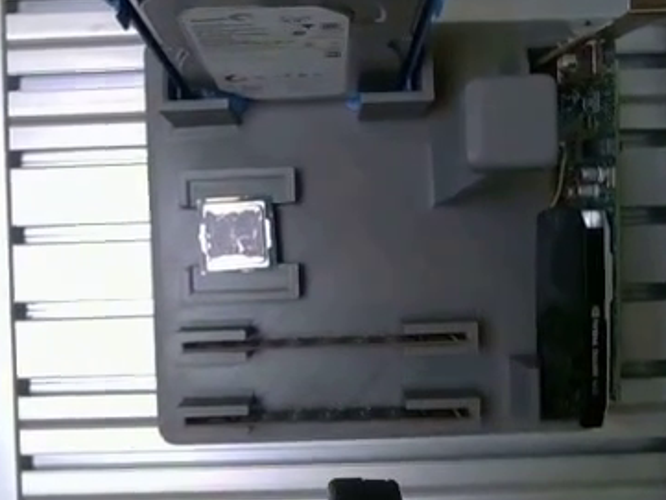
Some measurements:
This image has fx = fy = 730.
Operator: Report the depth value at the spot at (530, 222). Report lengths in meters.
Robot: 0.365 m
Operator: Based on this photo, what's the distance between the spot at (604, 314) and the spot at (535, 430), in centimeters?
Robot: 9.9 cm
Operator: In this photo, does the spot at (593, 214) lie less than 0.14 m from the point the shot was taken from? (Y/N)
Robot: N
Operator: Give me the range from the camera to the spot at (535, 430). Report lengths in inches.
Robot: 14.4 in
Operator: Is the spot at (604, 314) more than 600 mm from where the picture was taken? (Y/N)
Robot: N
